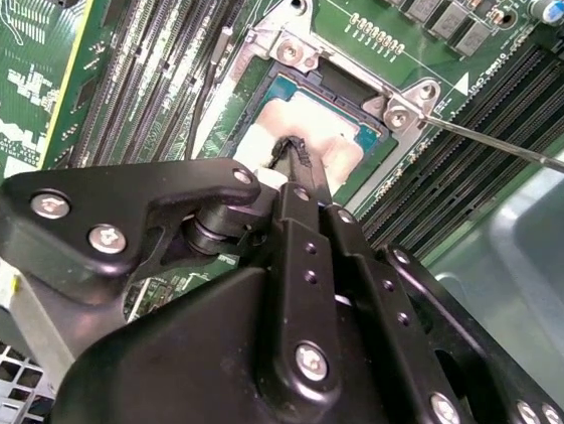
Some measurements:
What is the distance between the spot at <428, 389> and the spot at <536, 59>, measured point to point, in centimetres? Around 12 cm.
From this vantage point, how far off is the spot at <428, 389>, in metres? Around 0.07 m.
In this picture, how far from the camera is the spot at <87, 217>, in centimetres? Around 7 cm.
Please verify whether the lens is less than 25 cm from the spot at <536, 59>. Yes.
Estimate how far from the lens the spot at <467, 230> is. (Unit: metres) Around 0.18 m.
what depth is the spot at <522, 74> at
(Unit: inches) Around 5 in.
